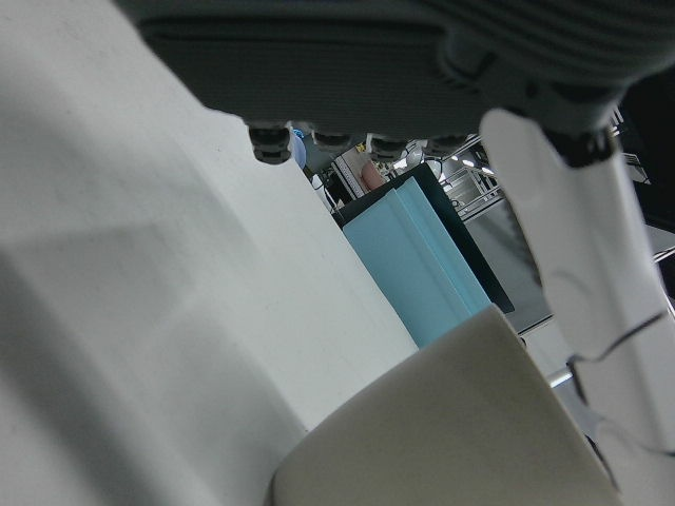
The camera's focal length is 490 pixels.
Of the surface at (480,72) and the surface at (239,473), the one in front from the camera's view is the surface at (480,72).
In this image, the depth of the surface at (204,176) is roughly 303 mm.
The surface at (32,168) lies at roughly 165 mm from the camera.
